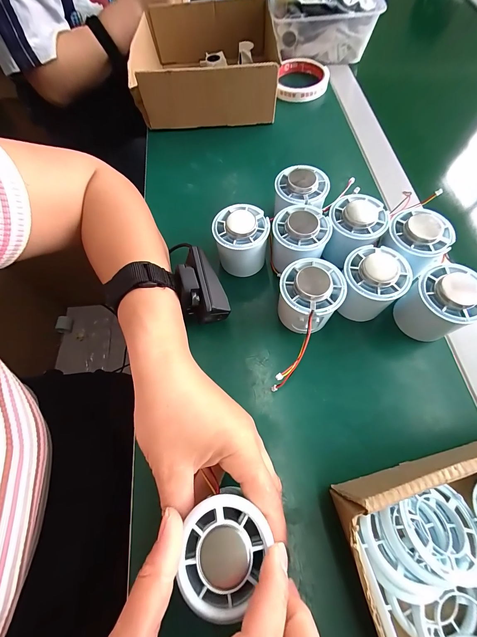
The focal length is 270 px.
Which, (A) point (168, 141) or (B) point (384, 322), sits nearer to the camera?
(B) point (384, 322)

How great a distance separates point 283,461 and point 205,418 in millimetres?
97

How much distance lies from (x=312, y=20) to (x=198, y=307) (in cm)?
49.1

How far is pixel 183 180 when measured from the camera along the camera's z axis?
0.35m

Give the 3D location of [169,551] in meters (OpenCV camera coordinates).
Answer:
(-0.038, 0.128, 0.147)

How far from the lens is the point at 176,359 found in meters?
0.19

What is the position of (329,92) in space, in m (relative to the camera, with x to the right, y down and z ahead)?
(0.145, -0.359, 0.423)

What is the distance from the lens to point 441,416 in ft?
0.75

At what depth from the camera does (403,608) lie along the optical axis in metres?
0.18

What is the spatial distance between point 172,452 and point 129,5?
2.281 ft

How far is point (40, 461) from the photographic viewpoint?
0.694ft

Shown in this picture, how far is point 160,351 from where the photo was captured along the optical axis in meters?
0.19

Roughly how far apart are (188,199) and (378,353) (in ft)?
0.98

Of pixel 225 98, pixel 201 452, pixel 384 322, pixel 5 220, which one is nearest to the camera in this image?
pixel 201 452

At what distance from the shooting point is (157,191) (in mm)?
350

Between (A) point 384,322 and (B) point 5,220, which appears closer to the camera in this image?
(B) point 5,220

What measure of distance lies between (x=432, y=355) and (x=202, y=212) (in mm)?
321

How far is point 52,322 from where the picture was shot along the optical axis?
100.4 centimetres

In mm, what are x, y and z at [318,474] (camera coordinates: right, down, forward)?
(65, 126, 217)

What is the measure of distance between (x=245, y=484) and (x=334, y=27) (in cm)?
61.6

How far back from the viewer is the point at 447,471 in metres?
0.15

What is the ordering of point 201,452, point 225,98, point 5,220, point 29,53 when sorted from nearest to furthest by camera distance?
point 201,452, point 5,220, point 225,98, point 29,53
